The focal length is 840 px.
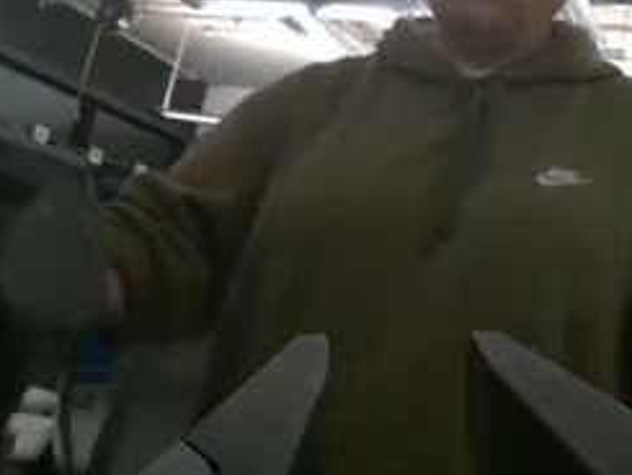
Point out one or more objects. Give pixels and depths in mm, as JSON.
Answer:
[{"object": "olive hoodie", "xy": [535, 249], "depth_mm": 552}]

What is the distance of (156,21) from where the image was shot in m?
5.247

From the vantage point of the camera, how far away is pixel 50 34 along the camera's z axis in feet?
16.811

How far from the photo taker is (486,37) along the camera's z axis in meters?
0.641

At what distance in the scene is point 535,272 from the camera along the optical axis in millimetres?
547

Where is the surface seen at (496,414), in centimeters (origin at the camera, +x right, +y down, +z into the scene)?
(2.0, 1.9, 9.3)

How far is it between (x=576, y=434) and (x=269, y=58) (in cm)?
523.2

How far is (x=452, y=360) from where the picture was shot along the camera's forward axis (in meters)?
0.540

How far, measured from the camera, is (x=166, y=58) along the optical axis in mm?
5308

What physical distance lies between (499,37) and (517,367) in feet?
1.918

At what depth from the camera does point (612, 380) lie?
21.59 inches

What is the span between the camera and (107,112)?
523.4 centimetres

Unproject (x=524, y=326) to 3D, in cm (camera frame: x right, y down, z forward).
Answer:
(13.4, 5.7, 53.8)
